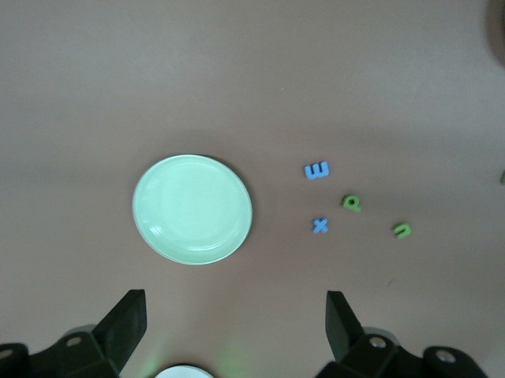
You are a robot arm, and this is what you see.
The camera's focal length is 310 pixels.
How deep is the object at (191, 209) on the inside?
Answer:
0.9 in
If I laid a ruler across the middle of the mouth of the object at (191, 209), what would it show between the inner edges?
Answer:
7.5 in
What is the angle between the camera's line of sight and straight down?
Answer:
18°
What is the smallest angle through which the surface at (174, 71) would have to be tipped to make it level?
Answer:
0°
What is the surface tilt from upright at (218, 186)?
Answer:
88°
